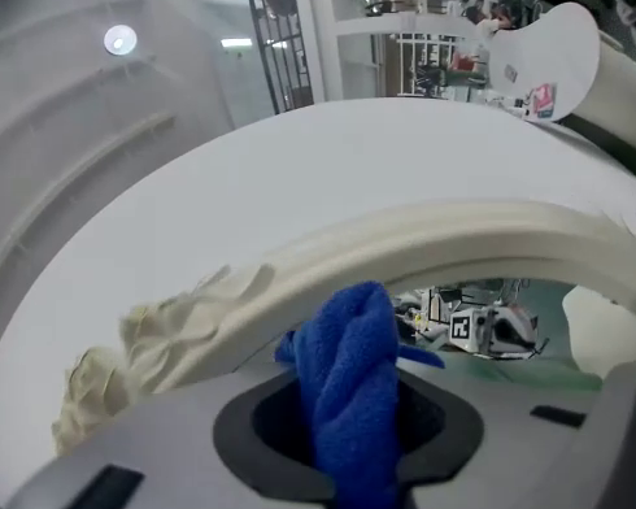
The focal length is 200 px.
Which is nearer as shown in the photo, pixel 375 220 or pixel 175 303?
pixel 175 303

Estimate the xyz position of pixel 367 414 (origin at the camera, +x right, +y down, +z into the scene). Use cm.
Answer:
(1.7, 5.8, 5.7)

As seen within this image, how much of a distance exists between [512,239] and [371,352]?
0.487 ft

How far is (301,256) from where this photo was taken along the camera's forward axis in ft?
0.423

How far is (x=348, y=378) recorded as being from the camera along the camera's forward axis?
0.067m

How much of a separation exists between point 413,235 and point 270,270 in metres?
0.098

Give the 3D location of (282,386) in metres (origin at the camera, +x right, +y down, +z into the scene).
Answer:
(-0.016, 0.054, 0.072)

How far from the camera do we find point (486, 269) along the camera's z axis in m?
0.138

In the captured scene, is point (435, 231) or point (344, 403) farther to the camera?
point (435, 231)

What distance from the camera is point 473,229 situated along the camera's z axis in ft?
0.383

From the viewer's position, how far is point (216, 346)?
101 millimetres

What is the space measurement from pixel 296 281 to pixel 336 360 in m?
0.056

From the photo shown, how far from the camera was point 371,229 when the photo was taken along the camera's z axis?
0.136m

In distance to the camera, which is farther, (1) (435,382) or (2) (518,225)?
(2) (518,225)

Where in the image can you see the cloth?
(349, 392)

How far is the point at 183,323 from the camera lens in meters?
0.104

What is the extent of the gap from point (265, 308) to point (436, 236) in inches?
4.78

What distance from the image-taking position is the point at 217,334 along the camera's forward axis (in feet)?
0.339
